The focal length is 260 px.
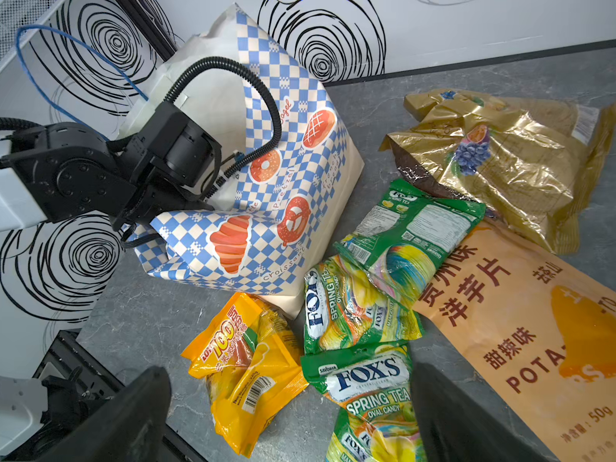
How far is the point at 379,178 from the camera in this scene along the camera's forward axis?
460 millimetres

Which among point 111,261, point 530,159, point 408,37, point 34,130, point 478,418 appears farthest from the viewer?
point 111,261

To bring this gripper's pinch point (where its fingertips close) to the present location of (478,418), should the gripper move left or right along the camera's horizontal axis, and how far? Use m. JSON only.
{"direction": "right", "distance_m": 0.051}

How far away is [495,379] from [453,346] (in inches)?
2.12

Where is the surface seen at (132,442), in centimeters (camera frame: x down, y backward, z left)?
(5.7, -7.2, 5.1)

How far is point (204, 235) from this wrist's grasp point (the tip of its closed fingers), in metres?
0.184

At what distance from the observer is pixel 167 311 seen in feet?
1.638

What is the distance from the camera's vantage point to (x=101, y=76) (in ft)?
1.959

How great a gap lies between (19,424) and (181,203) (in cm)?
31.7

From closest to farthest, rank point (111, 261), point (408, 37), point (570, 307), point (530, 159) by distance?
point (570, 307) < point (530, 159) < point (408, 37) < point (111, 261)

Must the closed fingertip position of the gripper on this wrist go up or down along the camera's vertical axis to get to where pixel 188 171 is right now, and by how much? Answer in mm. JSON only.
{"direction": "up", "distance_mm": 109}

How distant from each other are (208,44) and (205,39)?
1.0 cm

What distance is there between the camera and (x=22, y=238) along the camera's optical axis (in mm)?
510

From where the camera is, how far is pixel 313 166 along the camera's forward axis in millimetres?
297

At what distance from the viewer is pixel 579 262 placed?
0.318 m

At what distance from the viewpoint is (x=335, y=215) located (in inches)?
15.62

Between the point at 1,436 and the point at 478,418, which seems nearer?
the point at 478,418

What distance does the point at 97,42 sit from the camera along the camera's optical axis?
579mm

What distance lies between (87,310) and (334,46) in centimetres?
86.1

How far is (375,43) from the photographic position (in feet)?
1.808

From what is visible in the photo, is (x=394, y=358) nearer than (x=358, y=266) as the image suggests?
Yes

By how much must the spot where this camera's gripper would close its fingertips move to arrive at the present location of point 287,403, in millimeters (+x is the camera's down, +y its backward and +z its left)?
(164, -249, 20)

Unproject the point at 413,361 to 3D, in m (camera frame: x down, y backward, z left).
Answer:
(0.150, -0.328, -0.128)

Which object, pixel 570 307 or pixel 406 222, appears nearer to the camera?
pixel 570 307

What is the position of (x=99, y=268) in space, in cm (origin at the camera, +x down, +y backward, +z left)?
(9.4, -64.4, 55.3)

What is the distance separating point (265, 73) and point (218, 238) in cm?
18.6

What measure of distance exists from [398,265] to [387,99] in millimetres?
352
